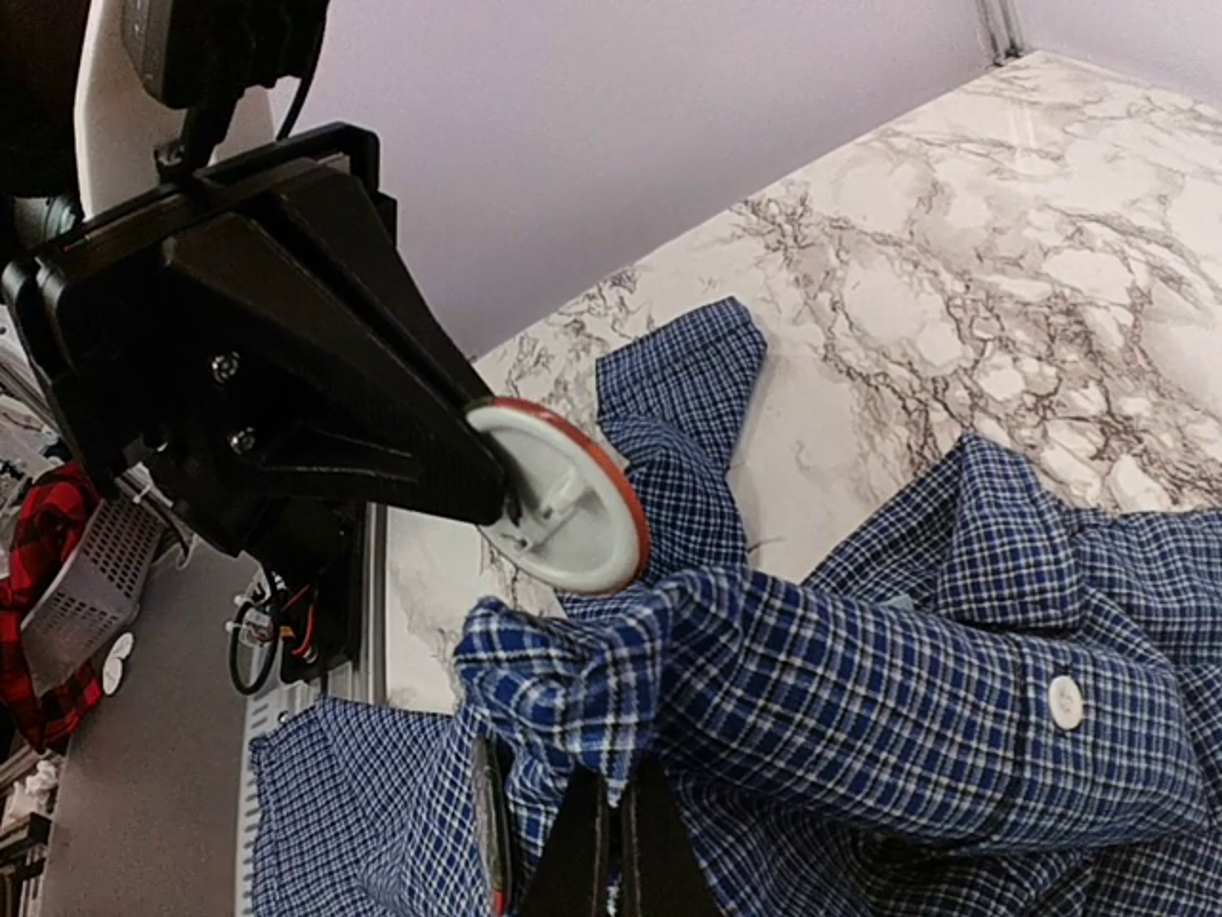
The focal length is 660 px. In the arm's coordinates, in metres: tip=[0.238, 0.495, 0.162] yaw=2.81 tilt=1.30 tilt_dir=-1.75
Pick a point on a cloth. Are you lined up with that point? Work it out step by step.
Cloth: at (860, 744)
Spot straight below the gripper: (602, 788)
Error right in the image ≈ 0.037 m
Error up in the image ≈ 0.010 m
Image right, in the arm's axes = (cos(yaw), sin(yaw)) = (cos(2.81), sin(2.81)) = (-0.946, 0.326)
Image up, in the arm's axes = (-sin(yaw), cos(yaw)) = (-0.326, -0.946)
Move = error right · image right + error up · image up = 0.037 · (-0.946, 0.326) + 0.010 · (-0.326, -0.946) = (-0.038, 0.003) m
Goal = tip + move = (0.238, 0.495) + (-0.038, 0.003) = (0.200, 0.498) m
Length of the move = √((-0.038)² + 0.003²) = 0.038 m
Lined up (within 0.02 m)? 0.038 ≥ 0.02, so no
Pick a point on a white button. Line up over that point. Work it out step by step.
White button: at (1066, 707)
Spot straight below the gripper: (602, 788)
Error right in the image ≈ 0.084 m
Error up in the image ≈ 0.011 m
Image right, in the arm's axes = (cos(yaw), sin(yaw)) = (cos(2.81), sin(2.81)) = (-0.946, 0.326)
Image up, in the arm's axes = (-sin(yaw), cos(yaw)) = (-0.326, -0.946)
Move = error right · image right + error up · image up = 0.084 · (-0.946, 0.326) + 0.011 · (-0.326, -0.946) = (-0.083, 0.017) m
Goal = tip + move = (0.238, 0.495) + (-0.083, 0.017) = (0.155, 0.512) m
Length of the move = √((-0.083)² + 0.017²) = 0.085 m
Lined up before moving (within 0.02 m)? 0.085 ≥ 0.02, so no
